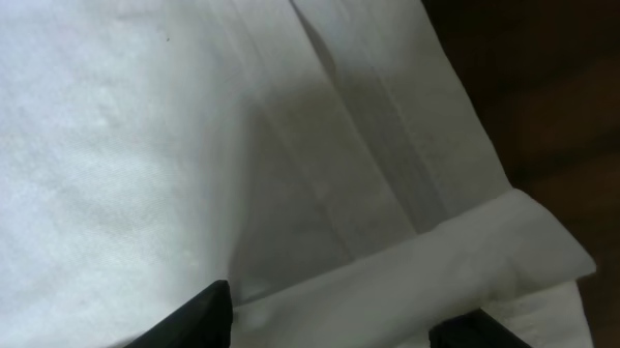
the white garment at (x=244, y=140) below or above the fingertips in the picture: above
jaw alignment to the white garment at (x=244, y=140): left 2cm; up 4cm
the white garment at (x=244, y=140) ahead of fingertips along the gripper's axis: 2cm
